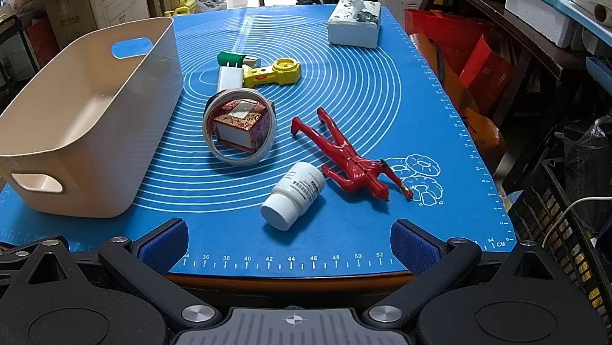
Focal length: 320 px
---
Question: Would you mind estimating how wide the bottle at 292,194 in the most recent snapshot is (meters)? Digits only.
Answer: 0.037

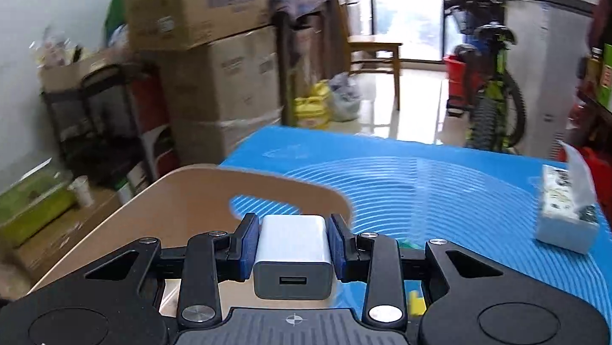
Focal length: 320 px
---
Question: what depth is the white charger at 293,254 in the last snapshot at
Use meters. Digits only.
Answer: 0.107

